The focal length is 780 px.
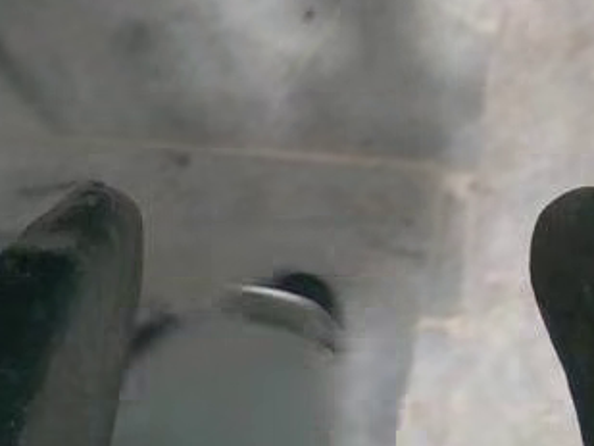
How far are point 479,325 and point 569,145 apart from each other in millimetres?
163

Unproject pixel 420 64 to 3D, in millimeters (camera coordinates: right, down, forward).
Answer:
(100, -129, 638)

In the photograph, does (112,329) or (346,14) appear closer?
(112,329)

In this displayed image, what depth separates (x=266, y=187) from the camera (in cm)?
64.0

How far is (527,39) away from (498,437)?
1.049 feet

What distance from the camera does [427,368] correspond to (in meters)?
0.634

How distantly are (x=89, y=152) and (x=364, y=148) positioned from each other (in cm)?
22.7

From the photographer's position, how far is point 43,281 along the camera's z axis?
0.227 ft

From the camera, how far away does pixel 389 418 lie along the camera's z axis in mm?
634

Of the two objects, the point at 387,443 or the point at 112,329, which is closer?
the point at 112,329

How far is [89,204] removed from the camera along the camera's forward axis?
3.33 inches

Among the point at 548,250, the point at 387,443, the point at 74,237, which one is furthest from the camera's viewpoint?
the point at 387,443

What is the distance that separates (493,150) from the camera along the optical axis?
63.6cm

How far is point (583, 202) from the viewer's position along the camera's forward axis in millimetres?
95

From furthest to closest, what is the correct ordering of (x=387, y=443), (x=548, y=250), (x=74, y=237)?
1. (x=387, y=443)
2. (x=548, y=250)
3. (x=74, y=237)

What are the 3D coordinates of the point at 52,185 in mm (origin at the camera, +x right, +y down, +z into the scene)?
(-204, -31, 647)

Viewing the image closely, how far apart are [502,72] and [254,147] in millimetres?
211

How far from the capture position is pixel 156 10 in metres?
0.645

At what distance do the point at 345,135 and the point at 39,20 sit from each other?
0.904 feet

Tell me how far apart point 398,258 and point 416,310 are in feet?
0.142

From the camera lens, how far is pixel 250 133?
2.105 ft

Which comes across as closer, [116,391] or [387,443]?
[116,391]

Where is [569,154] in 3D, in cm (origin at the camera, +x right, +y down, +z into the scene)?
(21.9, -5.5, 63.6)
